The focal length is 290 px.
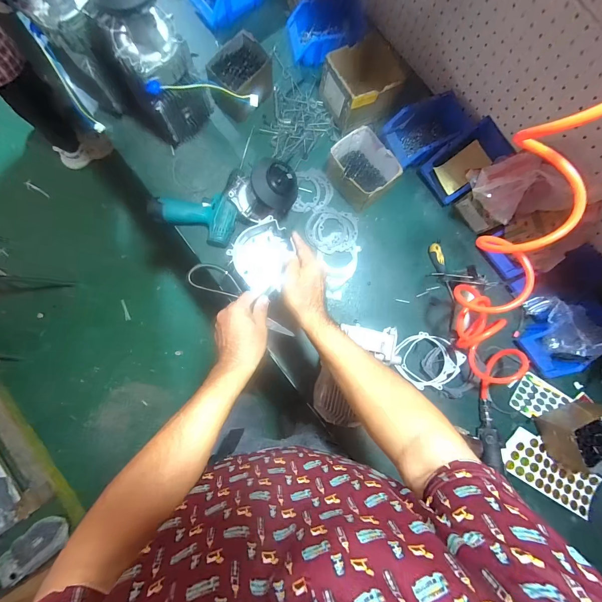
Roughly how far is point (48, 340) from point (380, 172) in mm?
1589

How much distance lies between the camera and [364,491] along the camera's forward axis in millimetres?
274

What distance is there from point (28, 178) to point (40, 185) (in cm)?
4.9

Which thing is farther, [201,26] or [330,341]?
[201,26]

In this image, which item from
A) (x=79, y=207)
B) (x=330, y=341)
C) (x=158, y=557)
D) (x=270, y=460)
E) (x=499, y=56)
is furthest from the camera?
(x=79, y=207)

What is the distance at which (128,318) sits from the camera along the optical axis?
1.384 meters

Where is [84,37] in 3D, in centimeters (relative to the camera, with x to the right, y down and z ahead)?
(-41.0, -49.9, 55.3)

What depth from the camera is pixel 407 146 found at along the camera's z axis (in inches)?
29.53

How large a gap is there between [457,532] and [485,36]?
0.851 metres

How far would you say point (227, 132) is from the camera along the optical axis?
0.737 metres

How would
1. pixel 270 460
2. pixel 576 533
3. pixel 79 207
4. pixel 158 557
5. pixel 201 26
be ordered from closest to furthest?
1. pixel 158 557
2. pixel 270 460
3. pixel 576 533
4. pixel 201 26
5. pixel 79 207

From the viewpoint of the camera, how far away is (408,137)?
29.57 inches

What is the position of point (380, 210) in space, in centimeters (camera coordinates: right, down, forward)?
(20.4, -23.2, 74.5)

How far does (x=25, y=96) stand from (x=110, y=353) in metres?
1.122

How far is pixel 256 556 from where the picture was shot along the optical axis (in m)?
0.220

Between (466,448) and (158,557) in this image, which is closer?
(158,557)

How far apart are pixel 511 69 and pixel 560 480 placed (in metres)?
0.935

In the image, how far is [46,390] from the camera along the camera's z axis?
4.305 ft

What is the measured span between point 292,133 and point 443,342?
2.102 feet

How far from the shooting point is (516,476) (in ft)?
2.290

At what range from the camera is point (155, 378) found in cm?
137.2

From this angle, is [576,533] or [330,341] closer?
[330,341]

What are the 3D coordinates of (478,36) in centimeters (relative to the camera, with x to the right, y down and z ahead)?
(37.0, -55.2, 60.8)
